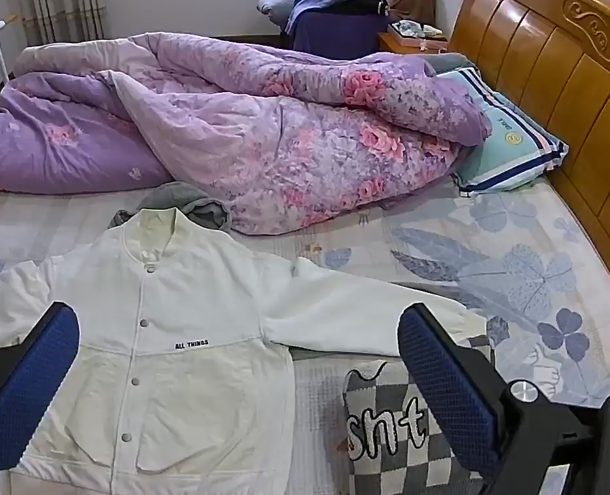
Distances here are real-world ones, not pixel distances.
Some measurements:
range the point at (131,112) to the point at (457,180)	97 cm
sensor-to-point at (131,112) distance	102 cm
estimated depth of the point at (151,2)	266 cm
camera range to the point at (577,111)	99 cm
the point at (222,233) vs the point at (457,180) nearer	the point at (222,233)
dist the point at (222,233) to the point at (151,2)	280 cm
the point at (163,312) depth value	77 cm
